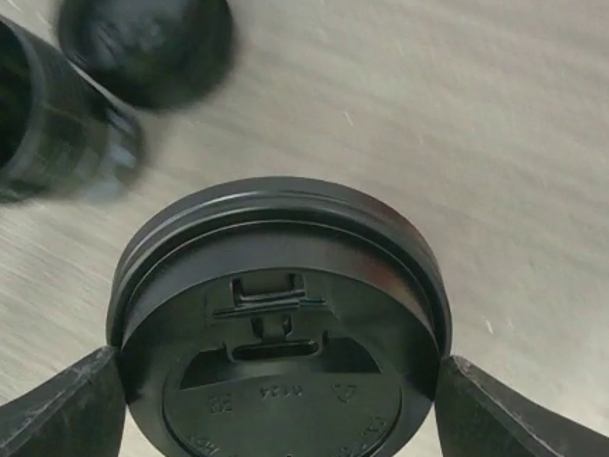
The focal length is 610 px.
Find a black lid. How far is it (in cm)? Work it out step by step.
Pixel: (145, 24)
Edges: (56, 28), (232, 28)
Size in pixels = 232 - 56 = 176 px
Actual size ≈ 10.0 cm
Depth = focal length * actual size / size in pixels = 610 * 10.0 / 176 = 34.7 cm
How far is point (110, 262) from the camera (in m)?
0.40
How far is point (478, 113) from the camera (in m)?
0.35
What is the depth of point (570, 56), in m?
0.34
